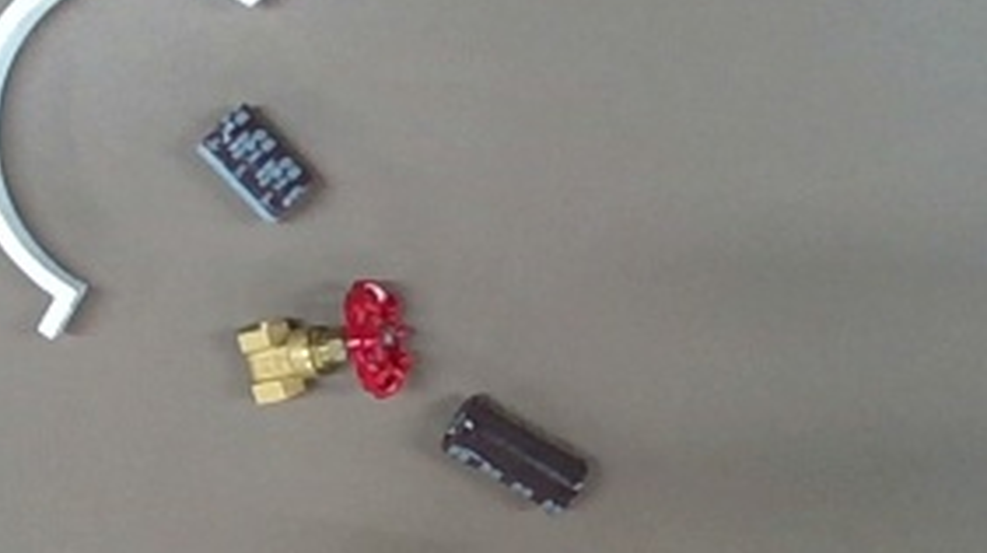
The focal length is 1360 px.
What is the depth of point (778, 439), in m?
0.623
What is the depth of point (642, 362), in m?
0.621
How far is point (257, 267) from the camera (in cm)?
62.4
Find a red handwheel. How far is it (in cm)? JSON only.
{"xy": [379, 351], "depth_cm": 58.4}
